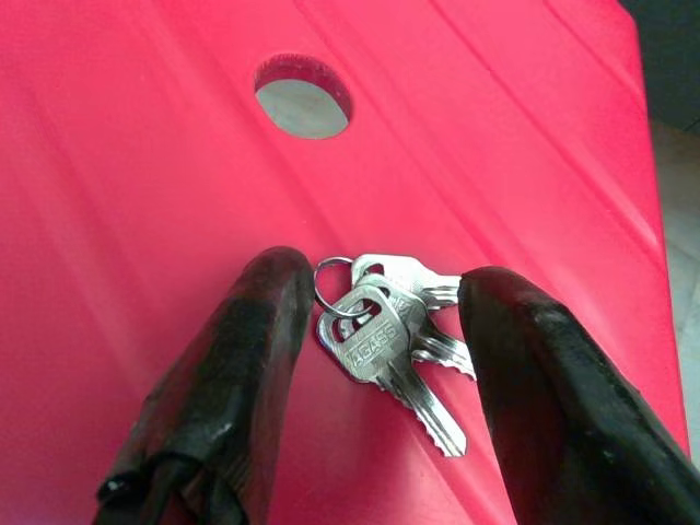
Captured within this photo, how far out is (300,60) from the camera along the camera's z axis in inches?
5.48

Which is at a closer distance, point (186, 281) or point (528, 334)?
point (528, 334)

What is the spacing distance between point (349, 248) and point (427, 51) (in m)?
0.079

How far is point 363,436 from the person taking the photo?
0.100 meters

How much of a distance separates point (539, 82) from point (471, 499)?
0.136m

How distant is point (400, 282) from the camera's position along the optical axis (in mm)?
113

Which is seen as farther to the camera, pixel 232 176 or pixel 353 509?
pixel 232 176

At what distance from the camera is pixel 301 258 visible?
9.8cm

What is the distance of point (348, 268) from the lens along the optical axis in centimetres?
11.5

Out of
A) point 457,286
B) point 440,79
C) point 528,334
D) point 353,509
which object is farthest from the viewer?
point 440,79

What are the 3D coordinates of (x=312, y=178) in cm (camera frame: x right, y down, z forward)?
(-1.0, -2.2, 12.2)

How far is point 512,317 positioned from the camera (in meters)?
0.074

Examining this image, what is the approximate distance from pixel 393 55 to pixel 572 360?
0.118 m

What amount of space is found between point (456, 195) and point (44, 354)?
0.359 feet

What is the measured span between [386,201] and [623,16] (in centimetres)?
14.3

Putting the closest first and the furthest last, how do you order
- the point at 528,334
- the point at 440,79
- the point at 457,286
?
the point at 528,334, the point at 457,286, the point at 440,79

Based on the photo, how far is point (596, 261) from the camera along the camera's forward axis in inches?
5.19

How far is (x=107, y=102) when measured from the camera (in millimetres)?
117

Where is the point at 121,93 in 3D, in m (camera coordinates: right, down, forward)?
(-0.061, -0.044, 0.119)

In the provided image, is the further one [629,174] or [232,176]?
[629,174]

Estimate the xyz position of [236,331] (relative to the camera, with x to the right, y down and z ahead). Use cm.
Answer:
(-1.6, 1.0, 6.4)

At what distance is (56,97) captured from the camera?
114mm
